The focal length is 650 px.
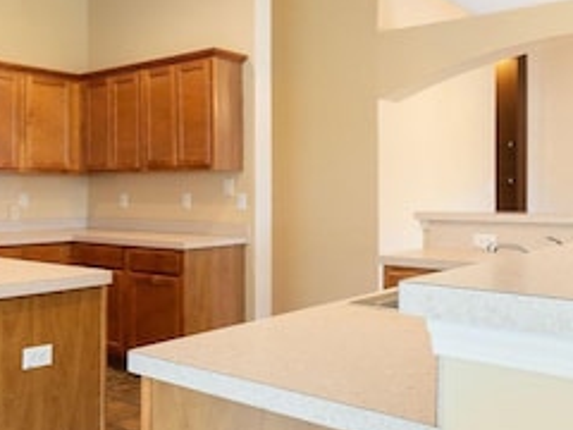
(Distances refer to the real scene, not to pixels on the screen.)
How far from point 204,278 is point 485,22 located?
273 cm

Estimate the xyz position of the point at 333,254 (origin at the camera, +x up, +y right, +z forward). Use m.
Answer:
(-0.31, 0.35, 5.40)

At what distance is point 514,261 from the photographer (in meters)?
1.09

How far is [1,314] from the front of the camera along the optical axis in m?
2.15

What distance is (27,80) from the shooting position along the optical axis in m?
4.77

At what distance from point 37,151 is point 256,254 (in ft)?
6.24

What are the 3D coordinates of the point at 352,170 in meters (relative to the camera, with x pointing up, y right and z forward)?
(0.37, 0.50, 5.34)

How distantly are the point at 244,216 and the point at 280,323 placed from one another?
308 cm

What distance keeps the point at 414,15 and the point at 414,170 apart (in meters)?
1.37

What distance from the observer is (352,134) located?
5.35m

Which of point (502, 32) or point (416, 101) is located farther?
point (416, 101)

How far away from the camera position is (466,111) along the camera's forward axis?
7094 millimetres

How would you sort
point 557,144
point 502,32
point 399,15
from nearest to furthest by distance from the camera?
point 502,32, point 399,15, point 557,144

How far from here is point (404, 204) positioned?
5.72 meters

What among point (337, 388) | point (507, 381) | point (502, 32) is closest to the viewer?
point (507, 381)

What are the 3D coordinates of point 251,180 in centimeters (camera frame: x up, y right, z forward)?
(25, -27, 456)

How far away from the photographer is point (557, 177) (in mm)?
8313

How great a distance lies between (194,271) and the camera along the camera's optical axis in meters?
4.21

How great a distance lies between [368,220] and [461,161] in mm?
2225

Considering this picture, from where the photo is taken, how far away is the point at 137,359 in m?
1.27

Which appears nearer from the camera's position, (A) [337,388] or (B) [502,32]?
(A) [337,388]

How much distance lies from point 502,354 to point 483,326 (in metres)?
0.04

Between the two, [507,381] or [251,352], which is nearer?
[507,381]
